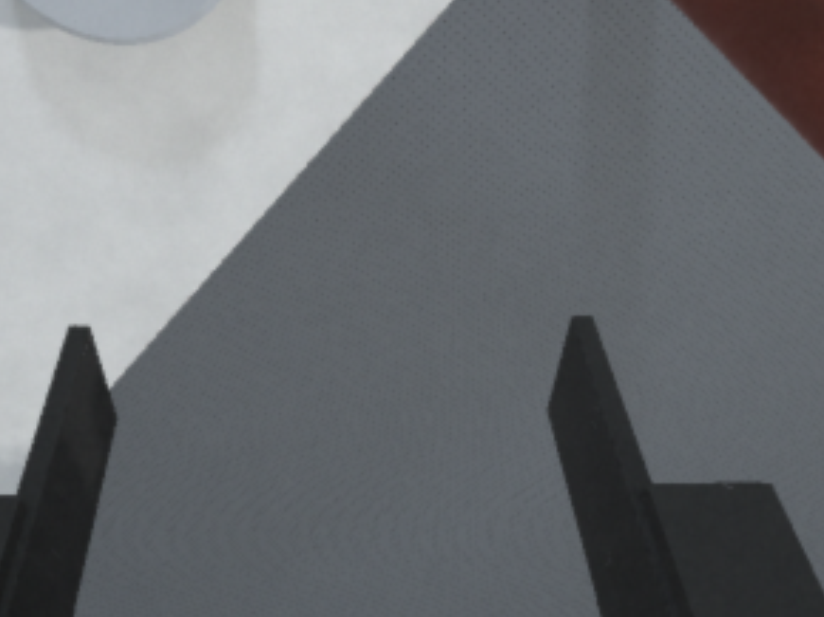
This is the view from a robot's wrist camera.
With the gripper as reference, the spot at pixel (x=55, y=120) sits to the left.
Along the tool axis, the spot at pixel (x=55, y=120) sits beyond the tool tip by 208 mm.
